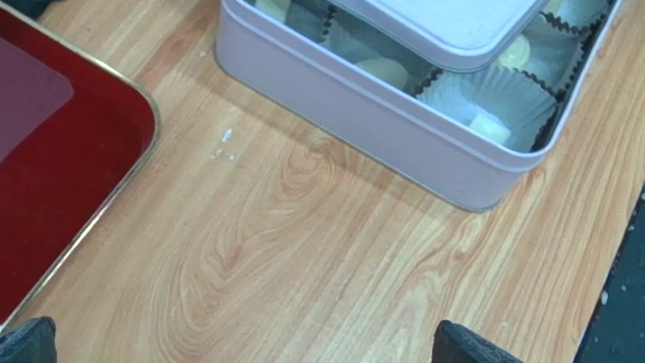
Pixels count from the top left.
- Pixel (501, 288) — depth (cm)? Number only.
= 37
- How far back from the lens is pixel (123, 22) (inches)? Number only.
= 16
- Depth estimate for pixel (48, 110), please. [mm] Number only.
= 363
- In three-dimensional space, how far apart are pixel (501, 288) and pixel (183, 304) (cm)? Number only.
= 16
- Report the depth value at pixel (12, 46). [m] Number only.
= 0.38
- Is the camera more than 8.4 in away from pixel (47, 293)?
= Yes
